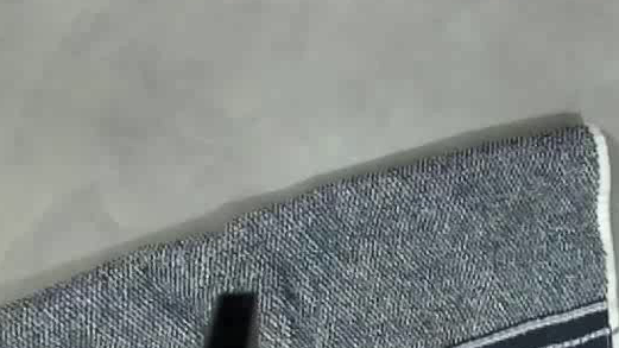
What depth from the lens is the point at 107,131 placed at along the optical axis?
0.494 metres

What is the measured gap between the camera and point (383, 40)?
514mm

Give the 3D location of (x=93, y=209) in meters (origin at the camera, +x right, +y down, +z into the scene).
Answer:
(-0.123, 0.021, 0.501)

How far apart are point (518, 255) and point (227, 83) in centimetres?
21.0

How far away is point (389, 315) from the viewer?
0.535 m

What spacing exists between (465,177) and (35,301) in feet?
0.850

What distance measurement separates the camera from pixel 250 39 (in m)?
0.499

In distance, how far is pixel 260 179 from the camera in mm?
516

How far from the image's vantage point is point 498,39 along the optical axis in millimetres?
528

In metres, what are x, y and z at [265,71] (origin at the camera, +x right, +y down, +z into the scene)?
(-0.025, -0.058, 0.504)

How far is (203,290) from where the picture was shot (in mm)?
508

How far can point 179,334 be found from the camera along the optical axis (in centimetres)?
51.1

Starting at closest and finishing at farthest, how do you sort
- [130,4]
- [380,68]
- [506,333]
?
1. [130,4]
2. [380,68]
3. [506,333]

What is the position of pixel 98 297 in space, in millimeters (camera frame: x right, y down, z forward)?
(-120, 70, 496)

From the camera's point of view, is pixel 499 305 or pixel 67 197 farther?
pixel 499 305

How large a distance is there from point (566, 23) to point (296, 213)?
0.663ft

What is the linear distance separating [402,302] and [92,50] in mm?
234

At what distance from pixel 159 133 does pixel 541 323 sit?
0.269 meters

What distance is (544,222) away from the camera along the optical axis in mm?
543

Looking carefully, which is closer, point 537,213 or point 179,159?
point 179,159

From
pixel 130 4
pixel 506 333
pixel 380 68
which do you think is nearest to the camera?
pixel 130 4

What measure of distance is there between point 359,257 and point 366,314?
37mm
